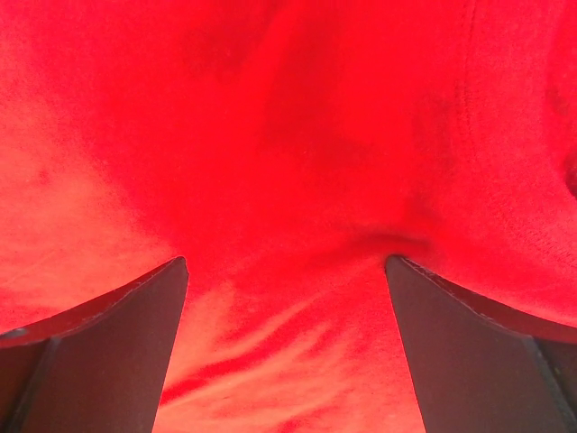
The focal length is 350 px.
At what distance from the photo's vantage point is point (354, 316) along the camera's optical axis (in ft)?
0.534

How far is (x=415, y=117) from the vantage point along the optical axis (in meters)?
0.119

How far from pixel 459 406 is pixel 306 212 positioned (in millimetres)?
81

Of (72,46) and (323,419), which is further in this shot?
(323,419)

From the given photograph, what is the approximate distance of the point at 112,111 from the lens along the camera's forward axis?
0.436ft

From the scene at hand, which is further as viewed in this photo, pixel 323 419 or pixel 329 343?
pixel 323 419

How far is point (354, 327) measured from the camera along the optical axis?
165 millimetres

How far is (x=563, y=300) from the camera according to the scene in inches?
5.67

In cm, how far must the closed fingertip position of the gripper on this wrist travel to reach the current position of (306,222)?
2.1

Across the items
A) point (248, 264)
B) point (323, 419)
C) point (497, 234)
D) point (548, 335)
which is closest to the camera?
point (548, 335)

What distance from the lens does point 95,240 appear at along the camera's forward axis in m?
0.160

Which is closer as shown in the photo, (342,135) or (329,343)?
(342,135)

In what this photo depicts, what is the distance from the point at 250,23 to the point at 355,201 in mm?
71

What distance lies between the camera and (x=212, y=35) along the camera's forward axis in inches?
4.52

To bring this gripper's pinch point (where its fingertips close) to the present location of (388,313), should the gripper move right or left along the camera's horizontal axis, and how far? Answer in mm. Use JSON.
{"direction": "right", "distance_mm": 46}

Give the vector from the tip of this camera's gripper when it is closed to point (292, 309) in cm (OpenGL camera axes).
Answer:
(0.3, -2.4, -1.5)

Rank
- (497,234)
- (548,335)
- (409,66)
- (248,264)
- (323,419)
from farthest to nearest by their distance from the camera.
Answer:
1. (323,419)
2. (248,264)
3. (497,234)
4. (409,66)
5. (548,335)

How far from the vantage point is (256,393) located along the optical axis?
19.8cm

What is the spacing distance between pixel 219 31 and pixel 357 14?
44 millimetres

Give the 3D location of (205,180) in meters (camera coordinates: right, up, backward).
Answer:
(-0.034, 0.016, -0.142)

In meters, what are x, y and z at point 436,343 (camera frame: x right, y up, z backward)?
(0.043, -0.035, -0.101)

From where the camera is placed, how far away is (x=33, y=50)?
124 millimetres

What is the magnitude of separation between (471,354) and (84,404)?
0.288 feet

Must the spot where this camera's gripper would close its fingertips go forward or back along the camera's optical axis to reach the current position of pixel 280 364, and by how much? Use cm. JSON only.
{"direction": "forward", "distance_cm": 3.2}

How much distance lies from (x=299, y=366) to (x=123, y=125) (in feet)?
0.458

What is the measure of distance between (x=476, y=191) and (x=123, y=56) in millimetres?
135

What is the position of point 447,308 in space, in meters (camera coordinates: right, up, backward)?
(0.042, -0.023, -0.094)
